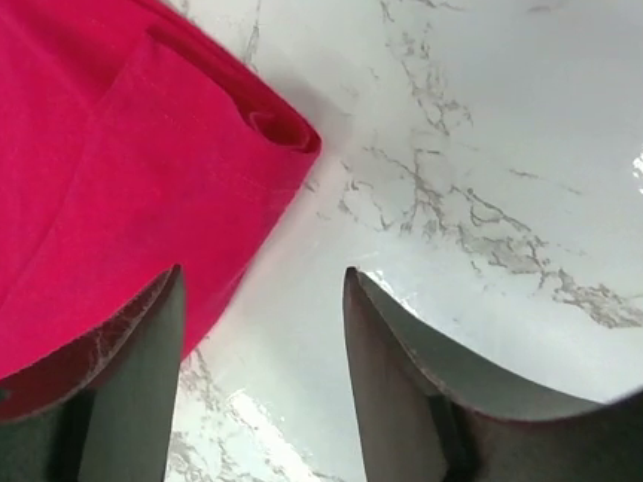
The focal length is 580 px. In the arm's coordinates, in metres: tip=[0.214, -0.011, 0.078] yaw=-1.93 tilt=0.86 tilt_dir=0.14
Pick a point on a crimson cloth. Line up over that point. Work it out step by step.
Crimson cloth: at (23, 139)
Where the gripper would land: (358, 238)
Gap right in the image: about -0.165 m
Gap up in the image: about 0.034 m
Image right, in the arm's axes = (cos(yaw), sin(yaw)) = (cos(-1.93), sin(-1.93)) = (-0.352, -0.936)
Image up, in the arm's axes = (-sin(yaw), cos(yaw)) = (0.936, -0.352)
Move = gap right * image right + gap up * image up = -0.165 * (-0.352, -0.936) + 0.034 * (0.936, -0.352) = (0.090, 0.142) m
New position = tip + move = (0.214, -0.011) + (0.090, 0.142) = (0.304, 0.131) m
Distance to move = sqrt(0.090^2 + 0.142^2) = 0.168 m
Lined up to begin with (within 0.02 m)? 0.168 >= 0.02, so no
